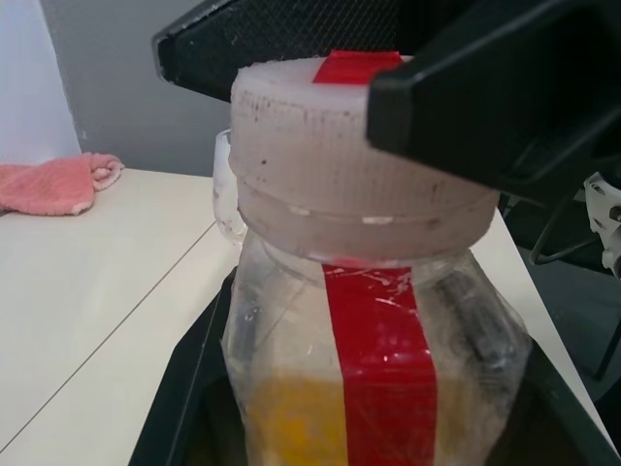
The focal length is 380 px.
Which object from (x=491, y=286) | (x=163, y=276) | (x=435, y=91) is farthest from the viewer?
(x=163, y=276)

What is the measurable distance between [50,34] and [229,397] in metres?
0.843

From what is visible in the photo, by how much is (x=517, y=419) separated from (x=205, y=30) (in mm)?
82

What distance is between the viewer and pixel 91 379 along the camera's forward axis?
0.289 m

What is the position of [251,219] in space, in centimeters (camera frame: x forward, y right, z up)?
(6.3, -1.0, 0.3)

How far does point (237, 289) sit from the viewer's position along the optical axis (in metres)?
0.067

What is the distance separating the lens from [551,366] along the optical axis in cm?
6.4

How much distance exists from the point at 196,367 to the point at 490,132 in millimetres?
57

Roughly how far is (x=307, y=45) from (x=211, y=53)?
1.9 cm

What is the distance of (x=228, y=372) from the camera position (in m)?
0.060

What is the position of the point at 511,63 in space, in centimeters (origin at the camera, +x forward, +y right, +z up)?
(5.0, 2.7, 2.3)

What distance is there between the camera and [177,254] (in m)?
0.444

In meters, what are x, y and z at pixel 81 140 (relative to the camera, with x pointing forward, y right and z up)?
(0.769, -0.465, 0.199)

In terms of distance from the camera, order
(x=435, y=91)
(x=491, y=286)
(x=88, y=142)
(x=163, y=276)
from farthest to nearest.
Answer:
(x=88, y=142)
(x=163, y=276)
(x=491, y=286)
(x=435, y=91)

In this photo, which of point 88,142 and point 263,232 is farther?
point 88,142

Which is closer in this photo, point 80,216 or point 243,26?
point 243,26

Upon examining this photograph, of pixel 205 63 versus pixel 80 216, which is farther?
pixel 80 216

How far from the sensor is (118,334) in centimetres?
33.1

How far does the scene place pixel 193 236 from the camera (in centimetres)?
48.2

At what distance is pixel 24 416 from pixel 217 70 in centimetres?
30.8

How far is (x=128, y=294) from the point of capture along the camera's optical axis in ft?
1.244

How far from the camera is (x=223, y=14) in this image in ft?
0.204

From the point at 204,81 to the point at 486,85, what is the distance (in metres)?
0.045
